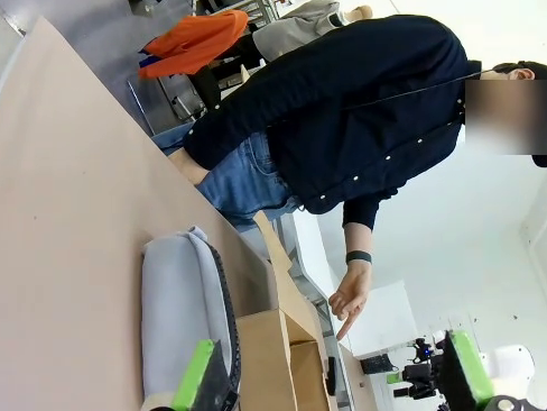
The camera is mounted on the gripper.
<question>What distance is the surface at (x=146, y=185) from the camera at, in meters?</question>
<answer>around 0.512 m</answer>
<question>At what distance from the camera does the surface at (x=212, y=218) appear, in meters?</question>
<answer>around 0.706 m</answer>
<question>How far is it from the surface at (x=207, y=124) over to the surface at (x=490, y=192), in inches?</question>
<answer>around 104.3 in</answer>
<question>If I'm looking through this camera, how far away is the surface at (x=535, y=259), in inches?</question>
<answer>around 121.9 in</answer>
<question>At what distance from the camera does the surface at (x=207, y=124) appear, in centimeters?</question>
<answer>around 76.7 cm</answer>
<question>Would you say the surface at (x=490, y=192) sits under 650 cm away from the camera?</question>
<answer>yes</answer>
